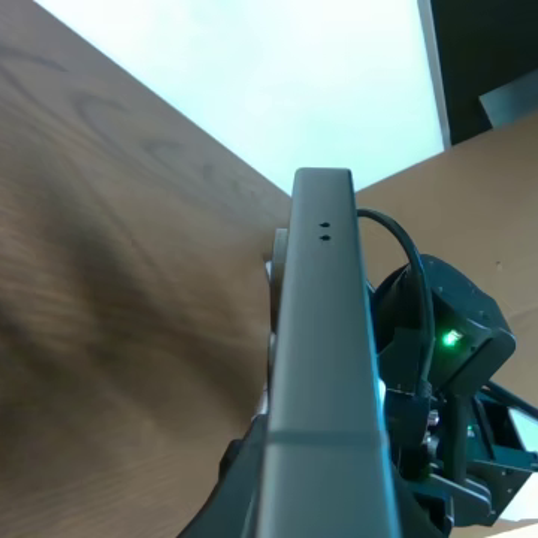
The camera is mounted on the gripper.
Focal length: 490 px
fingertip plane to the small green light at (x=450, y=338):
128 mm.
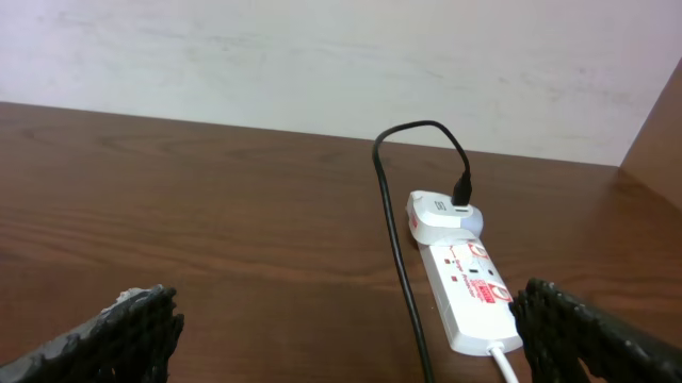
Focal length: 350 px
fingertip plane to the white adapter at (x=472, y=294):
163 mm.
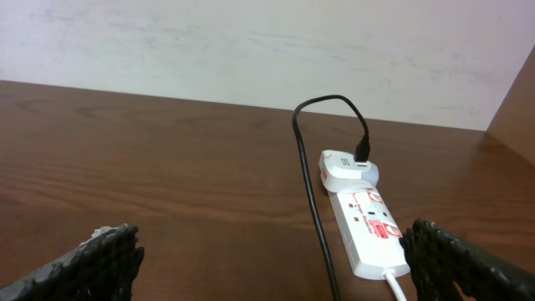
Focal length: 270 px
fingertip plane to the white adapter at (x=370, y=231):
163 mm.
